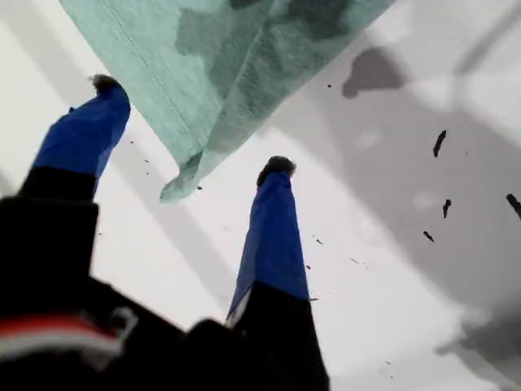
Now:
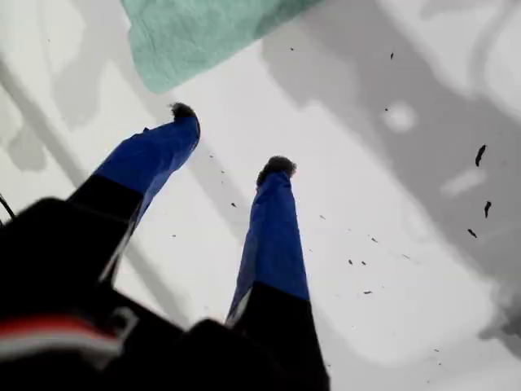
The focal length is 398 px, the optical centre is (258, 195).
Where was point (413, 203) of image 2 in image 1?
[361, 202]
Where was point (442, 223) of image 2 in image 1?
[394, 226]
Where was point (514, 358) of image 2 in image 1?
[474, 375]
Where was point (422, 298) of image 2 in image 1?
[374, 307]
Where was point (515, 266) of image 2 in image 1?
[477, 277]
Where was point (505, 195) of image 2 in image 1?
[467, 196]
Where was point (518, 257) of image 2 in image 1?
[481, 266]
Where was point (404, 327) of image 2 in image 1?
[355, 337]
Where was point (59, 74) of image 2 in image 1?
out of view
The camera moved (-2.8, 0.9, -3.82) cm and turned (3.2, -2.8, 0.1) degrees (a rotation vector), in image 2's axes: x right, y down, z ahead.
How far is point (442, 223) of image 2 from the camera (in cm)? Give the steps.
In image 1: (394, 226)
Lens distortion: small
With the camera's turn undone = (394, 226) rotated by (-3.2, 2.8, -0.1) degrees = (417, 249)
Disparity in y = 249 - 223 = 26 px
Pixels from centre = 249 - 195 = 54 px
Depth = (focal length × move down - pixels from centre × move ahead) / disparity = (398 × 0.9 - 54 × (-3.82)) / 26 = (358.2 - (-206.28)) / 26 = 564.48 / 26 = 21.7 cm
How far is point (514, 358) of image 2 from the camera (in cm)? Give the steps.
In image 1: (474, 375)
Lens distortion: small
With the camera's turn undone = (474, 375) rotated by (-3.2, 2.8, -0.1) degrees = (507, 408)
Disparity in y = 408 - 358 = 50 px
Pixels from centre = 408 - 195 = 213 px
Depth = (focal length × move down - pixels from centre × move ahead) / disparity = (398 × 0.9 - 213 × (-3.82)) / 50 = (358.2 - (-813.66)) / 50 = 1171.86 / 50 = 23.4 cm
